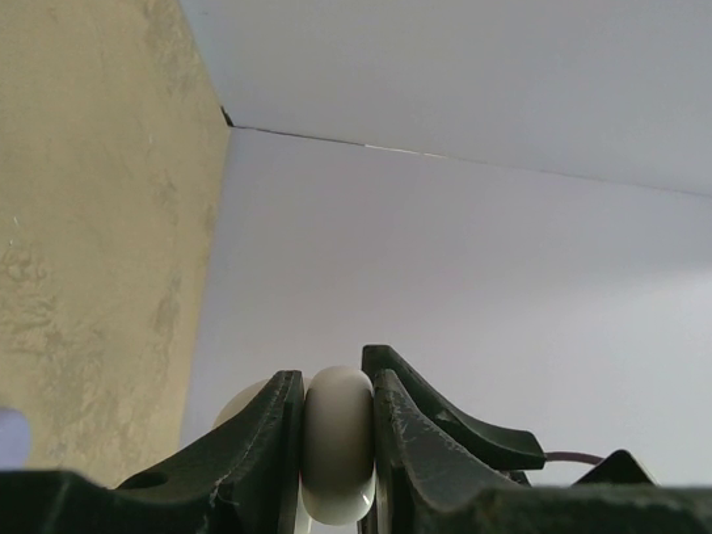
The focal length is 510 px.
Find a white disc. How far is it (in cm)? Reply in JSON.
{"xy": [338, 463], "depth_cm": 13.1}
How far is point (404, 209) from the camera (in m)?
0.826
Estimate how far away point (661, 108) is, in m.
0.630
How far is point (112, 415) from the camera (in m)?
0.471
